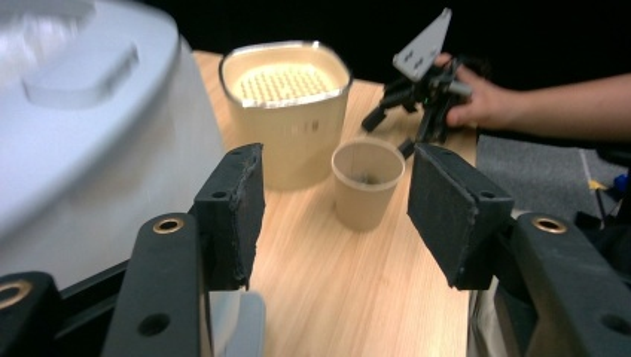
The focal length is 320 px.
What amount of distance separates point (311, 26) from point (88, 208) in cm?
116.5

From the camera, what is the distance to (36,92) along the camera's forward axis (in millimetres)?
89

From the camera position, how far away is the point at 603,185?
1261 millimetres

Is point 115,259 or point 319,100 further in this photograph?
point 319,100

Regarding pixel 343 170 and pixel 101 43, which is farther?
pixel 343 170

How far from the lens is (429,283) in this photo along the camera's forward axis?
0.322 metres

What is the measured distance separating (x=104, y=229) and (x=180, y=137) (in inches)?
1.77

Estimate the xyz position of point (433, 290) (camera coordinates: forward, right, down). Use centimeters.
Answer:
(31.6, 11.6, 11.0)

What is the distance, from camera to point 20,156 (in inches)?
2.97

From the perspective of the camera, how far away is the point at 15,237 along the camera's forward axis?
69 mm

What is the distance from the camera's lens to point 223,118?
0.514 meters

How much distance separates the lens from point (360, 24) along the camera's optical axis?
101.9 cm

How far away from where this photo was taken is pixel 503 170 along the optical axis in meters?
1.311

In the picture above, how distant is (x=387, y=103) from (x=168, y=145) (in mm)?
400

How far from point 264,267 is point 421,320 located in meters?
0.160

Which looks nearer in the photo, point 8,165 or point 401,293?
point 8,165

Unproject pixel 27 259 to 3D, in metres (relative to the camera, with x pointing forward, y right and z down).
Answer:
(0.072, -0.065, 0.018)
